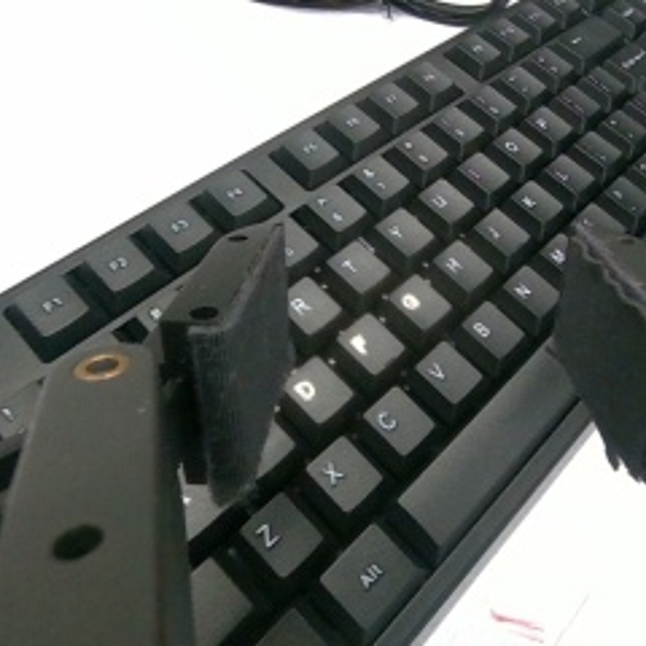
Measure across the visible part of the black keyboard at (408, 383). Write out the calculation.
Actual size ~ 13.2 cm
Endpoints: (270, 141), (496, 536)
Size in the image = sqrt((496 - 270)**2 + (536 - 141)**2) = 455 px
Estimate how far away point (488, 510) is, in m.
0.14
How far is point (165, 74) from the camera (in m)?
0.22
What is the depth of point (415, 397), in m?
0.15
